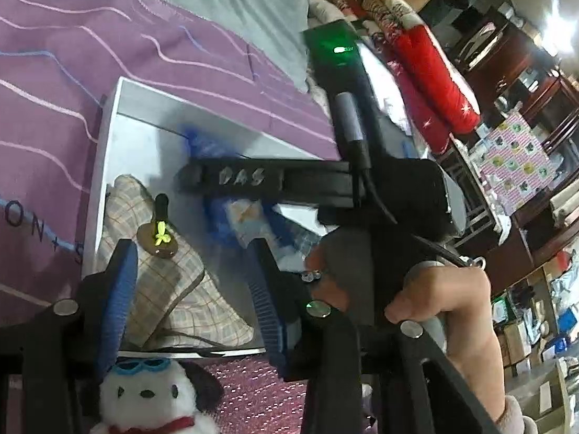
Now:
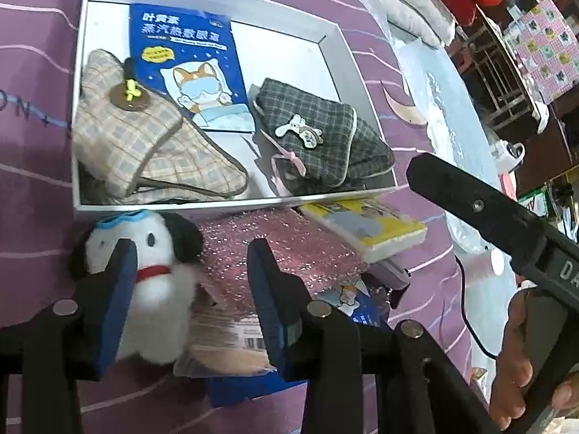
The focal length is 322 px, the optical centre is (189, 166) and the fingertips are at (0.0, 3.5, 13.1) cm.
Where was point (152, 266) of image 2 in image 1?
[178, 419]
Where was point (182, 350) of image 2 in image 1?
out of view
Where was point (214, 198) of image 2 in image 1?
[226, 350]
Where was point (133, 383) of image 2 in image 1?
out of view
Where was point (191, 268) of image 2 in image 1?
[213, 419]
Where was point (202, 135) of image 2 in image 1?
[219, 289]
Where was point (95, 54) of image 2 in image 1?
[123, 181]
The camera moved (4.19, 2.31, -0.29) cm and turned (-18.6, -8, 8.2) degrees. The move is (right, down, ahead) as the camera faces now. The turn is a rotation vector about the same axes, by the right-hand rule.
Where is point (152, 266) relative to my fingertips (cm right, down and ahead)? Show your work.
Match in image 1: (178, 419)
Lens distortion: significant, but it mostly cancels in the depth
Corrected for the turn = (178, 419) rotated by (18.6, 8, -8.2) degrees = (245, 279)
Shift in x = 245 − 152 = 93 px
Pixels from centre = 245 − 189 = 56 px
Depth = (focal length × move right − pixels from centre × move ahead) / shift = (322 × 4.19 − 56 × (-0.29)) / 93 = (1349.18 − (-16.24)) / 93 = 1365.42 / 93 = 14.7 cm
Right of the camera = (x − centre x) × depth / focal length = (152 − 189) × 14.7 / 322 = -1.7 cm
Down from the camera = (y − centre y) × depth / focal length = (266 − 166) × 14.7 / 322 = 4.6 cm
Offset = (right, down, depth) − fingertips = (-1.7, 4.6, 14.7) − (0.0, 3.5, 13.1) = (-1.7, 1.1, 1.6) cm
If I closed now, would that point be between the fingertips? maybe
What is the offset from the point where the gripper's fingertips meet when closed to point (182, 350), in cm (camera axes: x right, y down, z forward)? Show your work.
Match in image 1: out of view, so can't triangulate
Estimated depth ≈ 12.3 cm
Right of the camera ≈ -0.3 cm
Down from the camera ≈ 7.9 cm
Offset = (right, down, depth) − fingertips = (-0.3, 7.9, 12.3) − (0.0, 3.5, 13.1) = (-0.3, 4.4, -0.8) cm
If I closed now, would that point be between the fingertips? no
